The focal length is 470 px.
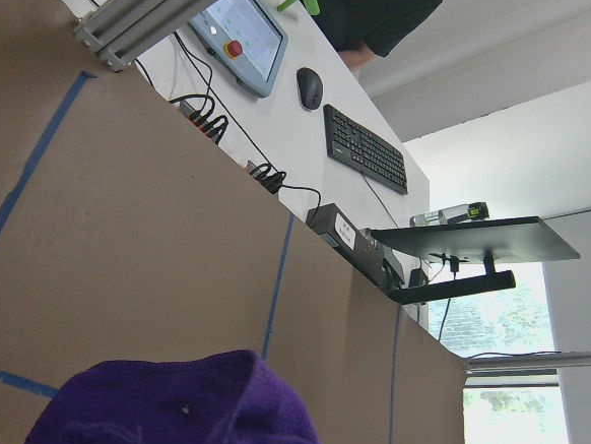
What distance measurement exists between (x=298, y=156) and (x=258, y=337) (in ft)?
1.654

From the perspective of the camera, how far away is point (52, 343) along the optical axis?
0.463 m

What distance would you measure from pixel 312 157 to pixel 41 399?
81.3 centimetres

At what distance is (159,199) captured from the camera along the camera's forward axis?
612 millimetres

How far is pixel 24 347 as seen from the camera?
1.448 feet

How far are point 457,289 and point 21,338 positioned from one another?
93.1 cm

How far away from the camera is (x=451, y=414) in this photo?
118.9cm

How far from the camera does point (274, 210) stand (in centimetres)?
80.4

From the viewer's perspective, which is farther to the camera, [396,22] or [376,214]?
[396,22]

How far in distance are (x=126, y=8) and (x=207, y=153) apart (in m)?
0.235

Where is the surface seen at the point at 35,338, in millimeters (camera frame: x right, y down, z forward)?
(-253, 114, 451)

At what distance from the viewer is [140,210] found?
0.585 m

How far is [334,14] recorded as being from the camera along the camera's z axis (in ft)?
5.135

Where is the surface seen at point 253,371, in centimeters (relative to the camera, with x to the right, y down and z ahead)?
(-2.1, 7.4, 23.1)

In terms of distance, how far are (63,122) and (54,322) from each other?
0.222 meters

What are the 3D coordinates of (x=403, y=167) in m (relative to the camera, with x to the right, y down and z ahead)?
(0.355, -0.180, 1.566)

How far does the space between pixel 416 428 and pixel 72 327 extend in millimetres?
811

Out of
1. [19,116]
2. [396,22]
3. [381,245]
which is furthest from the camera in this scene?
[396,22]

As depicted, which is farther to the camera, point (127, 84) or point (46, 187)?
point (127, 84)

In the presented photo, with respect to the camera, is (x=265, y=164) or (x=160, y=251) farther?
(x=265, y=164)

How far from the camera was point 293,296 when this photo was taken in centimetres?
79.1

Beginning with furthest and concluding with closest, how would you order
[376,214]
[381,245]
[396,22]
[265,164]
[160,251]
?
1. [396,22]
2. [376,214]
3. [381,245]
4. [265,164]
5. [160,251]

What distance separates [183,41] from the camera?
2.845ft
